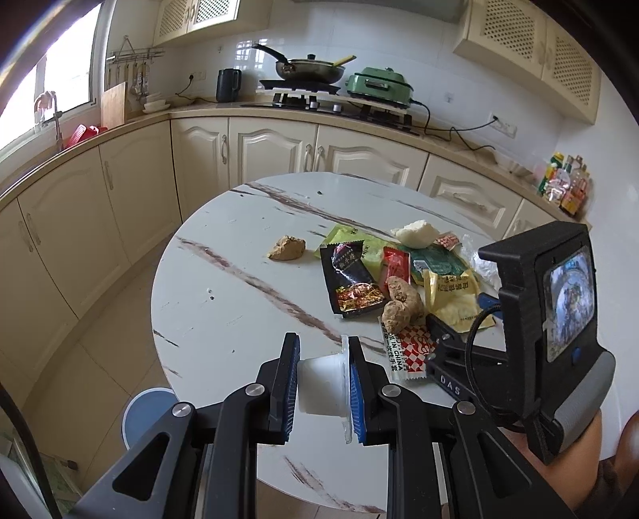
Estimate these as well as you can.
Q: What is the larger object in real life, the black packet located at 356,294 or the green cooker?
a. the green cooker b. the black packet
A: a. the green cooker
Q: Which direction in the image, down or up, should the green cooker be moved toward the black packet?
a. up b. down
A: b. down
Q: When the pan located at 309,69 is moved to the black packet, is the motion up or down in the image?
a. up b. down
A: b. down
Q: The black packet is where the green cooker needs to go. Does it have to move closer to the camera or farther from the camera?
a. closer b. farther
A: a. closer
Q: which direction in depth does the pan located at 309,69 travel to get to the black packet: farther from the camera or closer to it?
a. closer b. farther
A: a. closer
